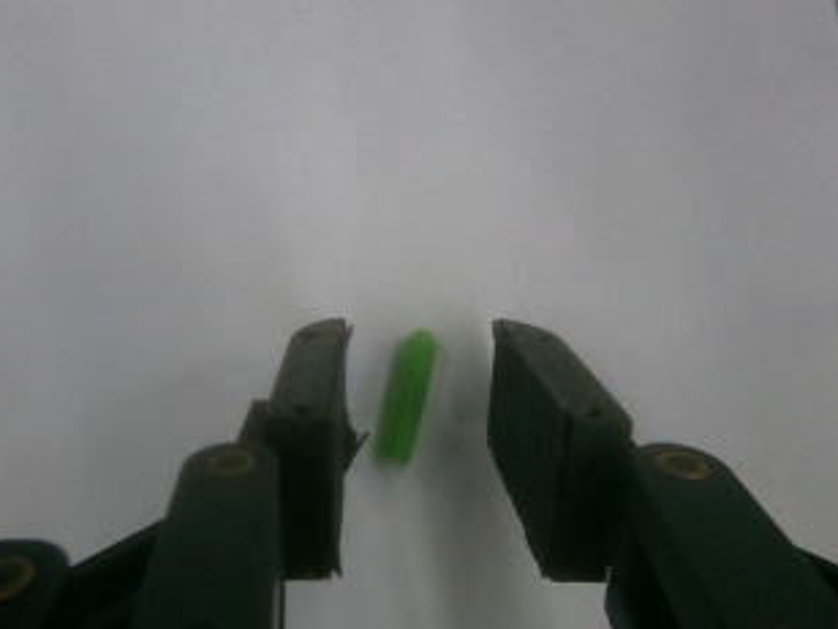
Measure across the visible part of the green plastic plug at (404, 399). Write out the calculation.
True size ≈ 2.6 cm
Edges: (391, 460), (421, 330)
Size in pixels = √((421 − 391)² + (460 − 330)²) = 133 px
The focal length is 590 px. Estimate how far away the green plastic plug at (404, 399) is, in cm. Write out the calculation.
Distance from the camera = focal length × true size / size in pixels = 590 × 2.6 / 133 = 11.5 cm
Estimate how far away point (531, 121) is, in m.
0.12
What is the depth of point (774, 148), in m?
0.12
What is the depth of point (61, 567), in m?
0.06
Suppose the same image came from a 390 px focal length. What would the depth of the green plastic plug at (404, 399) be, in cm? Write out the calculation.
Distance from the camera = focal length × true size / size in pixels = 390 × 2.6 / 133 = 7.6 cm
